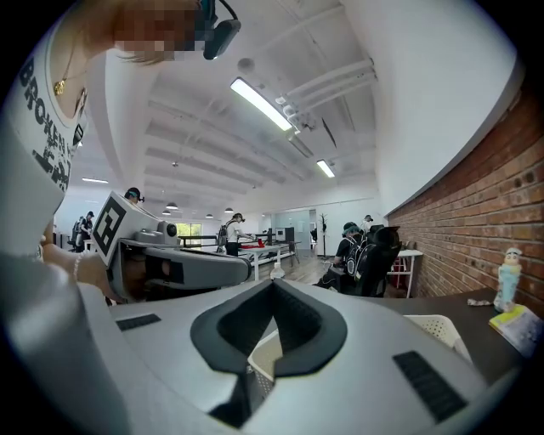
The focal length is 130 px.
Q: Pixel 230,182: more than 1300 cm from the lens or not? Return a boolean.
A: False
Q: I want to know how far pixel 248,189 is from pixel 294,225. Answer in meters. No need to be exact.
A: 3.21 m.
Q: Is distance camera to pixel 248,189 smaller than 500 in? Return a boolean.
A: True
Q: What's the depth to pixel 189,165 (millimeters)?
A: 3761 mm.
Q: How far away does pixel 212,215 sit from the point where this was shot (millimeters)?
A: 5410 mm.
